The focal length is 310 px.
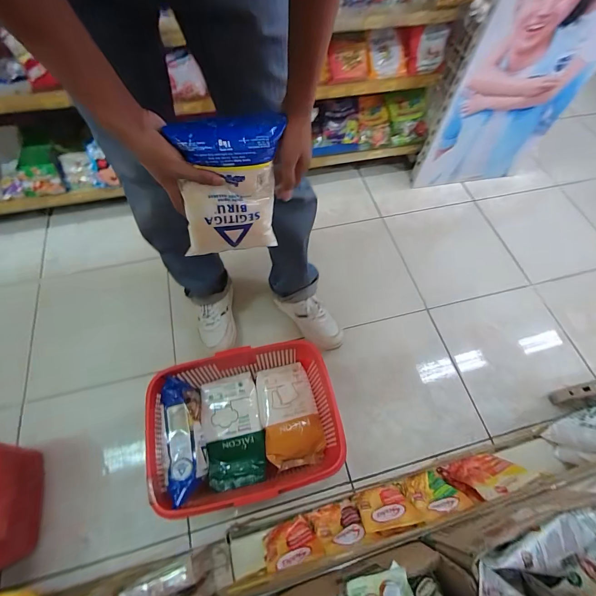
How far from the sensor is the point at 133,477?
776 mm

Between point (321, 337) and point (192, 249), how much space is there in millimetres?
453

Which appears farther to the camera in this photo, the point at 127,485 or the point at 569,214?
the point at 569,214

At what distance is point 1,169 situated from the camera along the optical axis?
3.181 ft

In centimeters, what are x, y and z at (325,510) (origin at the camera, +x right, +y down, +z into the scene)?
(5.3, 41.3, 60.6)

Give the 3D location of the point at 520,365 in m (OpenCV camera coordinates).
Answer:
(0.671, 0.203, 0.939)

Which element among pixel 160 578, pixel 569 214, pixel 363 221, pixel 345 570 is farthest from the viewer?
pixel 569 214

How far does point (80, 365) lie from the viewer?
3.361 ft

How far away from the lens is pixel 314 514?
1.982ft

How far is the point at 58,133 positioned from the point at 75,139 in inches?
2.91

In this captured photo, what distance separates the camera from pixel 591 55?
3.059 feet

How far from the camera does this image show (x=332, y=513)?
23.45 inches

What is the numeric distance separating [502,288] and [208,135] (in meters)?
1.040

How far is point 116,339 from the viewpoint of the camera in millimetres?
1158

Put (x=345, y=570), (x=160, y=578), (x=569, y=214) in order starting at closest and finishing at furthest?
(x=345, y=570) < (x=160, y=578) < (x=569, y=214)

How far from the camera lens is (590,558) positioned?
0.980ft

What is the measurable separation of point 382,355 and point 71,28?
0.945 metres

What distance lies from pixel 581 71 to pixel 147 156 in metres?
1.312

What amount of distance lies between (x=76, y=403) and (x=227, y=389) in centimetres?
58.8

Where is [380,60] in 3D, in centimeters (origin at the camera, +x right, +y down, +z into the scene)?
(26.0, -74.3, 97.6)

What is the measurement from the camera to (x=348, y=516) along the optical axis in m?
0.581

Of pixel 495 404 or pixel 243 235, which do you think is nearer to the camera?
pixel 243 235

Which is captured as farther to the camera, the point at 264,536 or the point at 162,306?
the point at 162,306
